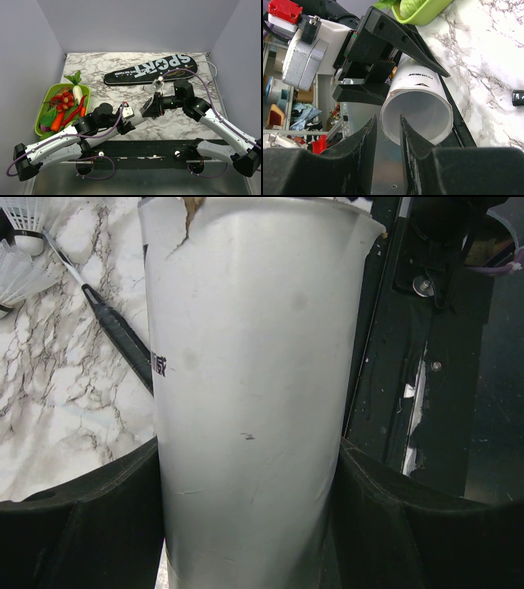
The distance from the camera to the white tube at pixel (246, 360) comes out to 76 mm.
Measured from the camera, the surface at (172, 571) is 113 mm away.
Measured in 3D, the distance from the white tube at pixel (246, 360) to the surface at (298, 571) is 71 mm.
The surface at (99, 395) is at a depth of 328 mm.
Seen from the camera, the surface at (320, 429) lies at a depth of 89 mm.
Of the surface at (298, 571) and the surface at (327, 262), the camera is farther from the surface at (298, 571).
